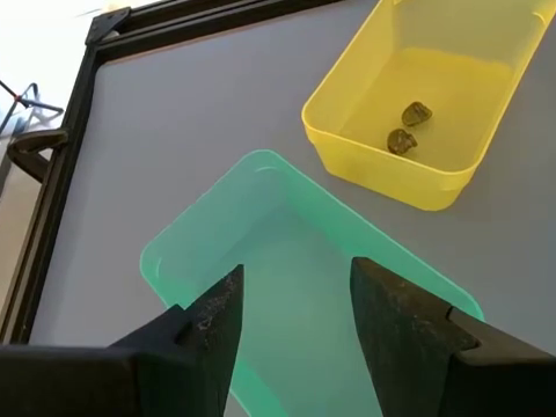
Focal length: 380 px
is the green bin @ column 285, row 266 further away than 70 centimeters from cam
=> no
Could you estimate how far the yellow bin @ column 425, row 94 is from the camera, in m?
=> 0.348 meters
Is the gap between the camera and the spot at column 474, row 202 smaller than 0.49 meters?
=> yes
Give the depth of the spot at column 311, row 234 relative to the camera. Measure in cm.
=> 30.5 centimeters
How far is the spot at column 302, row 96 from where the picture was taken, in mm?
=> 381 millimeters
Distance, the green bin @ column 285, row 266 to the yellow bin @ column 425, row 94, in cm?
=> 20.3 centimeters
